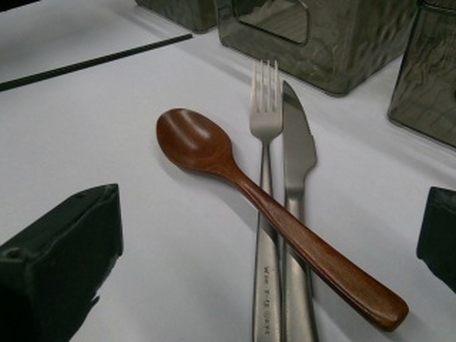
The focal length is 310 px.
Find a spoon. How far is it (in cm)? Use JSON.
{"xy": [194, 143], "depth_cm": 19.3}
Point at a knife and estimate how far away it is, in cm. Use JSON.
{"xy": [297, 131], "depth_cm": 21.1}
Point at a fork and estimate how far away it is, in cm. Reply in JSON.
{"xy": [265, 106], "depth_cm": 23.6}
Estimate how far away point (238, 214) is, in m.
0.174
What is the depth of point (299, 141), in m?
0.203
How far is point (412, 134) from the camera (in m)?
0.199
